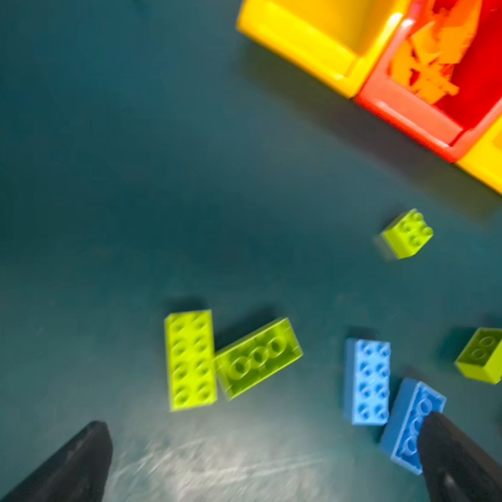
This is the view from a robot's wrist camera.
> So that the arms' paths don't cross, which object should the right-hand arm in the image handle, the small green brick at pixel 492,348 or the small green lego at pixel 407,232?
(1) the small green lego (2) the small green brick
2
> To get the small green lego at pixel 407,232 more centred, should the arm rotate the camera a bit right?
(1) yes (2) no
1
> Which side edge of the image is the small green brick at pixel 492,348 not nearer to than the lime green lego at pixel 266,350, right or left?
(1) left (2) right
1
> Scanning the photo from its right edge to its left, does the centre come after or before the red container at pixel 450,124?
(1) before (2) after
2
